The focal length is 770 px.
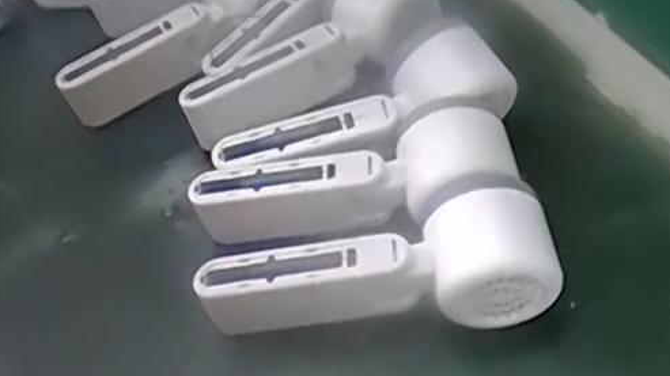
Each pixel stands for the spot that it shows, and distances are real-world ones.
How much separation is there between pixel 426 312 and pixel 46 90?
264 mm

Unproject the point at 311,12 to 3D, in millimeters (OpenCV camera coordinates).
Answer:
(-15, -110, 483)

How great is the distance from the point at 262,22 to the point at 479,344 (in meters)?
0.240

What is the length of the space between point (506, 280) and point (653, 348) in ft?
0.259

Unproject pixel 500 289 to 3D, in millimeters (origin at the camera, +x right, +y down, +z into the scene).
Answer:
(75, 46, 350)

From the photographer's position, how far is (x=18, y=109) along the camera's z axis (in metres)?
0.457

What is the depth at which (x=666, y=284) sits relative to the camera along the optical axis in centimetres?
37.2

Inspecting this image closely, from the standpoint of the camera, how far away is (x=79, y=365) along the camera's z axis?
0.399 meters

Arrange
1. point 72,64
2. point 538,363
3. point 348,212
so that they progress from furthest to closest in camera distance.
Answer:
1. point 72,64
2. point 348,212
3. point 538,363

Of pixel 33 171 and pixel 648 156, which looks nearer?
pixel 648 156

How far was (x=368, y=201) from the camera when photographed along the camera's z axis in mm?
404

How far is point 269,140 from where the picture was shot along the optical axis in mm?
427

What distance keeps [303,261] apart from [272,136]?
85 mm

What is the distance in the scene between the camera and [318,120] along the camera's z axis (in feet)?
1.392

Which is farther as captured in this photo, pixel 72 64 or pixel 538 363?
pixel 72 64

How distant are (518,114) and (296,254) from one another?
15.3 centimetres

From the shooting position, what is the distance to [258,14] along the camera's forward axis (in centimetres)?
49.0

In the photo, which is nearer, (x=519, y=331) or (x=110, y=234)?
(x=519, y=331)

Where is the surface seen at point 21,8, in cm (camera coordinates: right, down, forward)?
(-23.4, -13.4, 57.9)

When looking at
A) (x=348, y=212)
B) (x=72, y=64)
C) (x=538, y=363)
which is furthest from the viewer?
(x=72, y=64)

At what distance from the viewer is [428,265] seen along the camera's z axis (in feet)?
1.200

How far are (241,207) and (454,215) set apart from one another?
11.6 cm

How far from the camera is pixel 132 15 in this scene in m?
0.560
